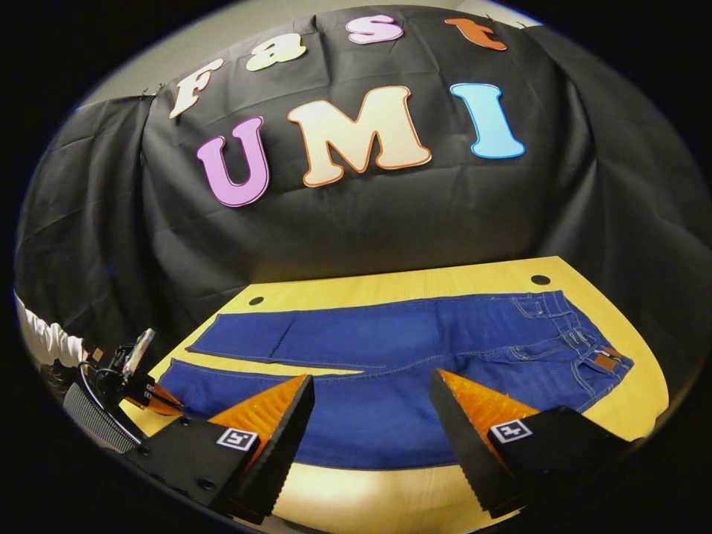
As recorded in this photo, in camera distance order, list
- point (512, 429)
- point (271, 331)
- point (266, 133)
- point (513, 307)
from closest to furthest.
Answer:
1. point (512, 429)
2. point (513, 307)
3. point (271, 331)
4. point (266, 133)

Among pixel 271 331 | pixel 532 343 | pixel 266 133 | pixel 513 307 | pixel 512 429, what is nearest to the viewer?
pixel 512 429

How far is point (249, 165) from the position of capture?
610 millimetres

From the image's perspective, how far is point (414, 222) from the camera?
64.8cm

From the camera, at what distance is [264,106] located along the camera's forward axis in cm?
53.2

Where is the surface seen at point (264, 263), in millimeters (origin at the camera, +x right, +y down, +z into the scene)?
(-311, -14, 764)

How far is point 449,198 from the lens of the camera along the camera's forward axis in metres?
0.604

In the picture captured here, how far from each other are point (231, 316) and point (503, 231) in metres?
0.849

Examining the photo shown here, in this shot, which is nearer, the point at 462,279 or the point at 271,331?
the point at 271,331

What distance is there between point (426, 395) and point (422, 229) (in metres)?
0.509

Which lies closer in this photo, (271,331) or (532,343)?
(532,343)

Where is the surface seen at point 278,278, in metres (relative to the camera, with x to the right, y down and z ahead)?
(-0.267, 0.044, 0.787)

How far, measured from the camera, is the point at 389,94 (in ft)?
1.652

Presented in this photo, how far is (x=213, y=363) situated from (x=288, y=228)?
0.483 m

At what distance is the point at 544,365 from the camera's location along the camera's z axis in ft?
0.837

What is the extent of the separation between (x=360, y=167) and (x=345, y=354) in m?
0.528

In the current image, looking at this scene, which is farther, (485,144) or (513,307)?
(485,144)

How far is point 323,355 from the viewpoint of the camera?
0.397 meters

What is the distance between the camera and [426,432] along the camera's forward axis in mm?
218

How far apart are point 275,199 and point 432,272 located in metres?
0.531

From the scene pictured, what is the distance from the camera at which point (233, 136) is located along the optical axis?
0.572m

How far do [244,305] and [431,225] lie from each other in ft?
2.045

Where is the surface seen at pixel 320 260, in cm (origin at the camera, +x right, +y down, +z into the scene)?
(-11.3, -2.3, 74.1)
